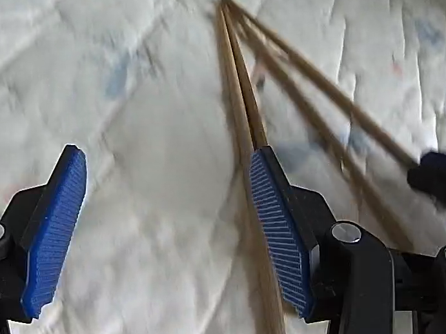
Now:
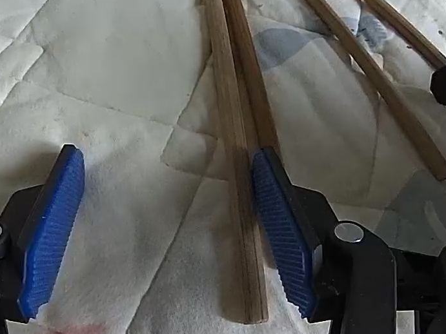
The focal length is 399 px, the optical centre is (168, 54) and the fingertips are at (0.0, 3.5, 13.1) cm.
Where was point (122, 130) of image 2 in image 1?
[181, 220]
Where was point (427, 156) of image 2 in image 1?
[396, 238]
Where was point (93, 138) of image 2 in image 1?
[161, 225]
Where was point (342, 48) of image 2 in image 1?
[335, 158]
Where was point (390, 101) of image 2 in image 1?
[370, 199]
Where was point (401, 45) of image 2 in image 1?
[380, 154]
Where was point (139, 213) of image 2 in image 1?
[198, 280]
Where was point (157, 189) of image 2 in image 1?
[209, 263]
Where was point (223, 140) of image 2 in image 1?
[250, 226]
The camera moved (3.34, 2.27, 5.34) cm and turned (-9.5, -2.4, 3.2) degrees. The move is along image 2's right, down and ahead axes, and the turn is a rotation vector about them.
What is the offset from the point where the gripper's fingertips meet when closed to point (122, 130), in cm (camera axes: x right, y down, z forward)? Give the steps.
In image 1: (181, 220)
Lens distortion: large, but it has little effect on this depth
Corrected for the turn = (181, 220) rotated by (9.5, 2.4, -3.2) degrees = (204, 146)
Disparity in x = 204 - 122 = 82 px
Pixels from centre = 204 - 168 = 36 px
Depth = (focal length × move right - pixels from centre × move ahead) / disparity = (399 × 3.34 - 36 × 5.34) / 82 = (1332.66 - 192.24) / 82 = 1140.42 / 82 = 13.9 cm
Right of the camera = (x - centre x) × depth / focal length = (122 - 168) × 13.9 / 399 = -1.6 cm
Down from the camera = (y - centre y) × depth / focal length = (130 - 54) × 13.9 / 399 = 2.6 cm
Offset = (right, down, depth) - fingertips = (-1.6, 2.6, 13.9) - (0.0, 3.5, 13.1) = (-1.6, -0.9, 0.8) cm
Would the fingertips close on that exact spot? maybe
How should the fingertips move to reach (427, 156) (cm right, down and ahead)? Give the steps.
In image 1: (396, 238)
Lens distortion: too large to triangulate
Depth ≈ 13.3 cm
Right of the camera ≈ 10.5 cm
Down from the camera ≈ 4.1 cm
Offset = (right, down, depth) - fingertips = (10.5, 4.1, 13.3) - (0.0, 3.5, 13.1) = (10.5, 0.6, 0.2) cm
Would the fingertips close on that exact spot? no
